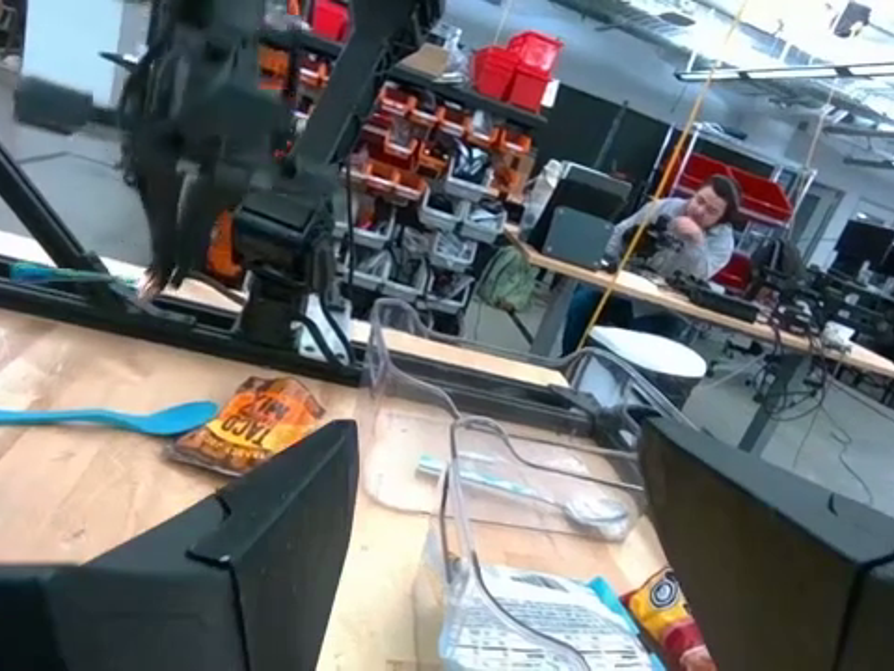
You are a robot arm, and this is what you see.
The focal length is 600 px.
Question: Where would the orange snack packet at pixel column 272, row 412 be in the camera's coordinate system (x right, y forward, z up)? Give x, y, z in cm.
Answer: (-12.8, 46.4, -5.8)

